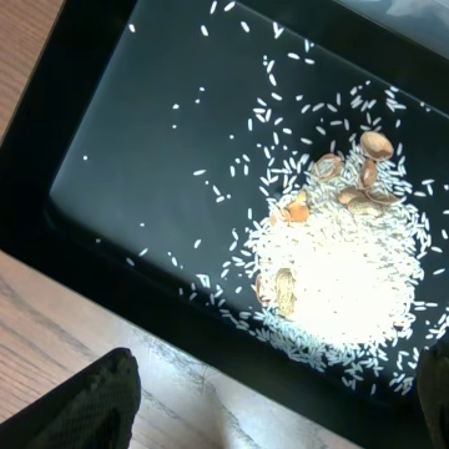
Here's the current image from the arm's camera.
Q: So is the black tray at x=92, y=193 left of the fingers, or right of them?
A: Left
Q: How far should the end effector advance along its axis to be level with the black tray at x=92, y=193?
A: Roughly 15.7 centimeters
